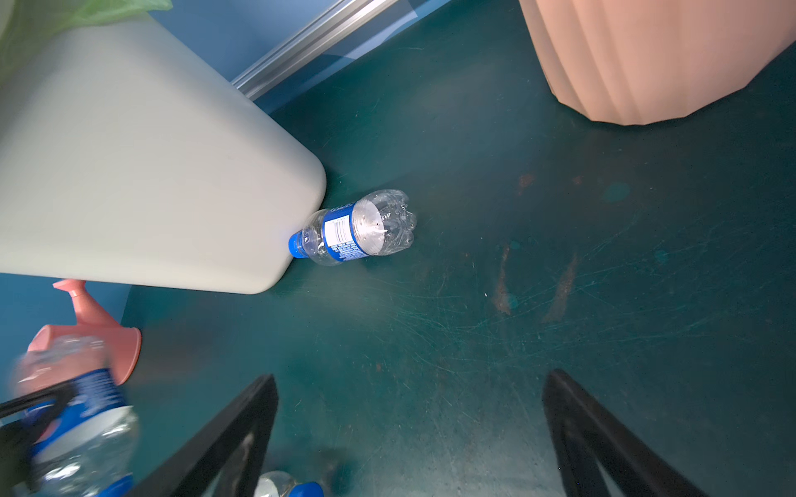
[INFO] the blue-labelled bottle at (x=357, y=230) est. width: 5.3 centimetres
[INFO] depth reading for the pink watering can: 47.3 centimetres
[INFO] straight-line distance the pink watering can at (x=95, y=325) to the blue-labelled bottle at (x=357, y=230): 54.2 centimetres
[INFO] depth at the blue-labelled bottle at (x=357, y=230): 27.0 centimetres
